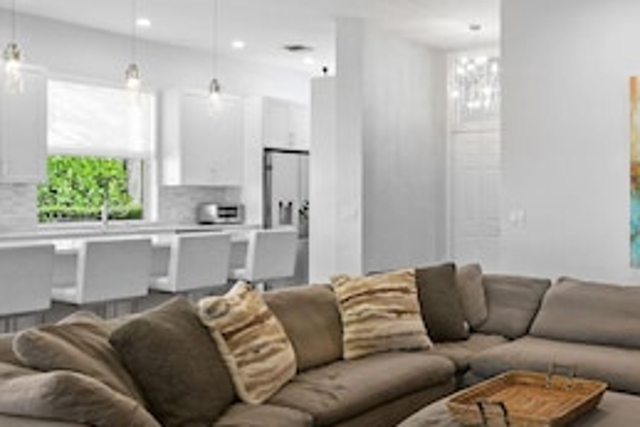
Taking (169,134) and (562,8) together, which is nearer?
(562,8)

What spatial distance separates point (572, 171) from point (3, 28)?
17.1 ft

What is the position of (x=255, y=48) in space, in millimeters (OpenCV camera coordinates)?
(-648, -1847, 8610)

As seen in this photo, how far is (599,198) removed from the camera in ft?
17.7

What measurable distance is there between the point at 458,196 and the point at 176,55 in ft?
11.5

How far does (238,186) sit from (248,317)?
227 inches

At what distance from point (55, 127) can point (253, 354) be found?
5344 millimetres

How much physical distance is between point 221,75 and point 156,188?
1582 mm

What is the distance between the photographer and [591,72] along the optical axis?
17.8 ft

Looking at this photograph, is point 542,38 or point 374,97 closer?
point 542,38

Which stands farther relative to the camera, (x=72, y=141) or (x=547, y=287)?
(x=72, y=141)

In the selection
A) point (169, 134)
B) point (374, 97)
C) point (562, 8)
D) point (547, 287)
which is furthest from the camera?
point (169, 134)

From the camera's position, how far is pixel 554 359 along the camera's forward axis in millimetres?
3527

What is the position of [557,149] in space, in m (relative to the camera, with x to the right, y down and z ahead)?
(1.87, -0.51, 5.62)

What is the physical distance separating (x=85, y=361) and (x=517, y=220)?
4012 mm

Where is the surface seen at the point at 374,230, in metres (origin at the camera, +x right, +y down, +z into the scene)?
(0.54, 0.16, 7.02)

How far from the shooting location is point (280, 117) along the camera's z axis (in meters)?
9.20

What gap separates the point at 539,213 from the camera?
573 centimetres

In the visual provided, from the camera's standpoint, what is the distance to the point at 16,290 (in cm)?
476

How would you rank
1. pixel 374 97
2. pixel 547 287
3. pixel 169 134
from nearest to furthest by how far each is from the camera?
pixel 547 287
pixel 374 97
pixel 169 134

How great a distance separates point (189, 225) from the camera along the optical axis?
8681mm

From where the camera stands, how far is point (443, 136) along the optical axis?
790cm

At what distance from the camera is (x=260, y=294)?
142 inches
